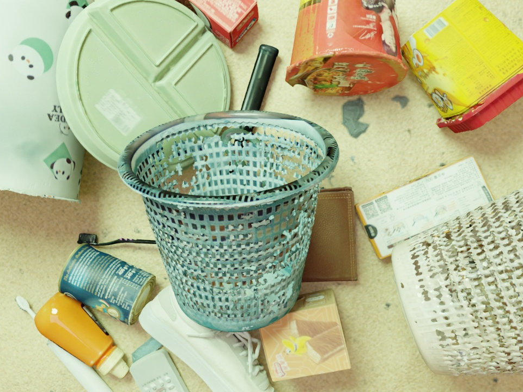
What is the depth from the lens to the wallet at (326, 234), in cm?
64.2
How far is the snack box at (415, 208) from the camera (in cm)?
62.3
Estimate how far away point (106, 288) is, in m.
0.64
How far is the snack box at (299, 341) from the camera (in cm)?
62.1
